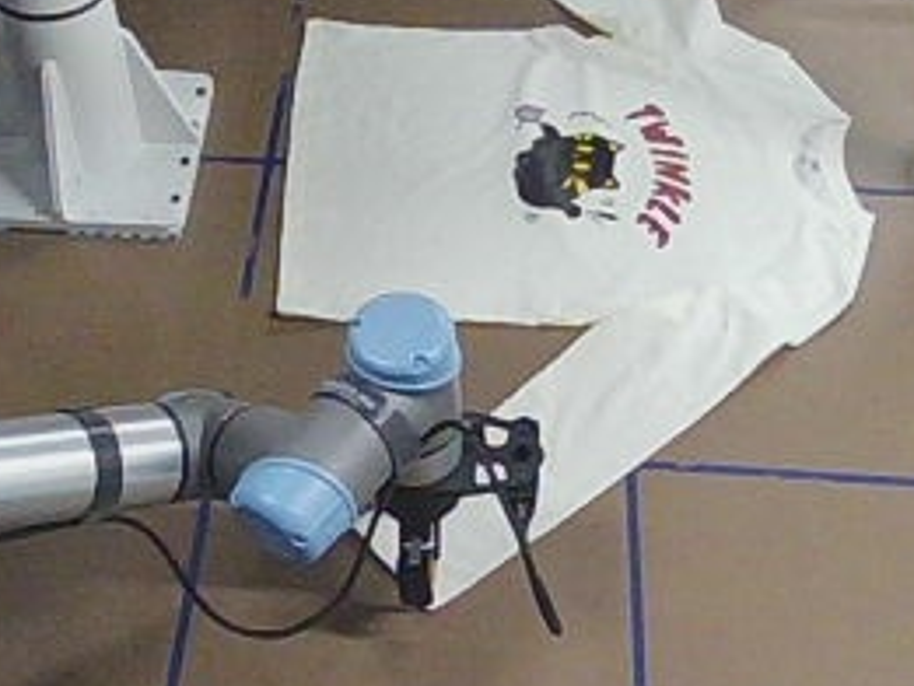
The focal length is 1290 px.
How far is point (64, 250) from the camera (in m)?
1.397
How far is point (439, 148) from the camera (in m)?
1.488
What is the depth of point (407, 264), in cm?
138.3
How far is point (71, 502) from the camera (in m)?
0.868
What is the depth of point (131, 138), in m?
1.447
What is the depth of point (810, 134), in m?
1.503
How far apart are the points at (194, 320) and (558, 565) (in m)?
0.462
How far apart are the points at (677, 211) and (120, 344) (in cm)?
62.4
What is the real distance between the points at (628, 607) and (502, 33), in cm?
82.5
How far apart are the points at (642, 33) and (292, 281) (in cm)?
58.9
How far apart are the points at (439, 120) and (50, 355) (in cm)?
54.3
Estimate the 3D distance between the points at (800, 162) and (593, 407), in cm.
44.3
